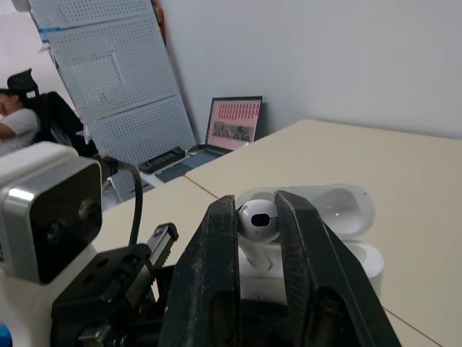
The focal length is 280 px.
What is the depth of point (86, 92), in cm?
109.2
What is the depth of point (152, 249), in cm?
15.3
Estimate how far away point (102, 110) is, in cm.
113.1
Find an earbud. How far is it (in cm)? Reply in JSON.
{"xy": [257, 213], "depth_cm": 9.5}
